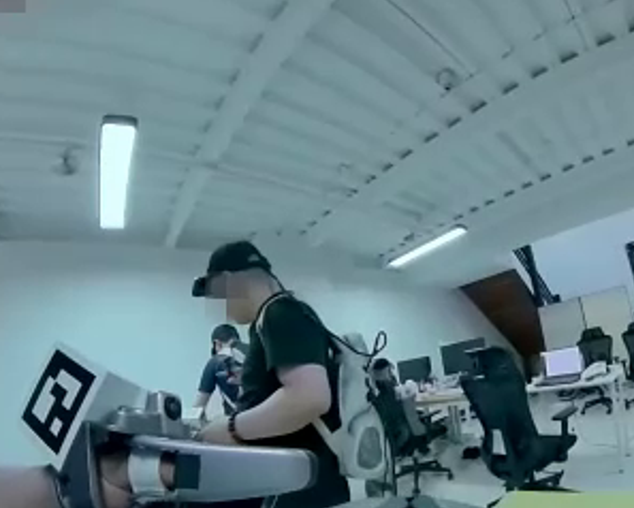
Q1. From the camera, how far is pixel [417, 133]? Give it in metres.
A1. 2.57m

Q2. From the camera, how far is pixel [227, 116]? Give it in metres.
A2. 2.08m

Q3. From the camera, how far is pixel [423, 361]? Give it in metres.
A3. 3.61m

